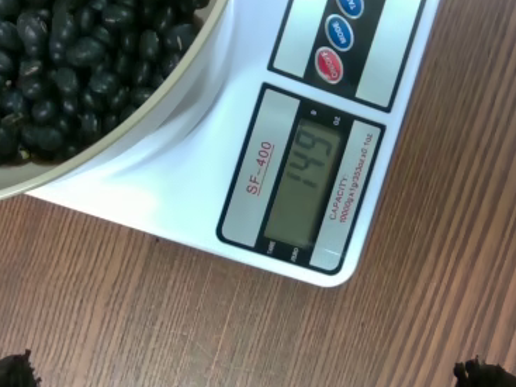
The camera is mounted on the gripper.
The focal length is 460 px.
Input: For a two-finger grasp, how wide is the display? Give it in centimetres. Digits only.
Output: 2.0
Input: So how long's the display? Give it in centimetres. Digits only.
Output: 5.1
